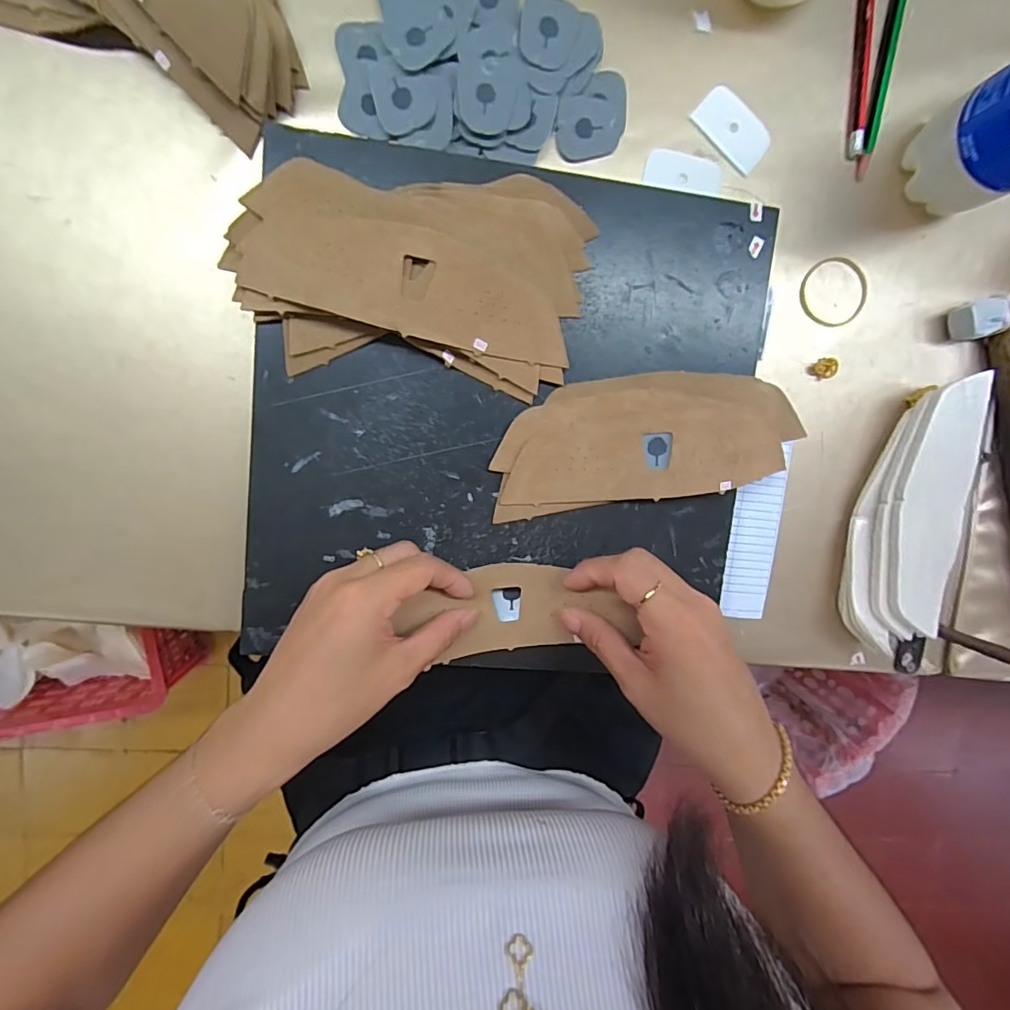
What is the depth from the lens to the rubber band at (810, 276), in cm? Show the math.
Edges: (834, 256), (834, 328)
True span across the line of sight: about 4.9 cm
Span in the image = 328 - 256 = 72 px
Focal length: about 500 px
Depth = focal length * true span / span in the image = 500 * 4.9 / 72 = 34.0 cm
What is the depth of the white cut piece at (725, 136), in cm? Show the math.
Edges: (703, 98), (761, 159)
True span across the line of sight: about 5.4 cm
Span in the image = sqrt((761 - 703)^2 + (159 - 98)^2) = 84 px
Depth = focal length * true span / span in the image = 500 * 5.4 / 84 = 32.1 cm
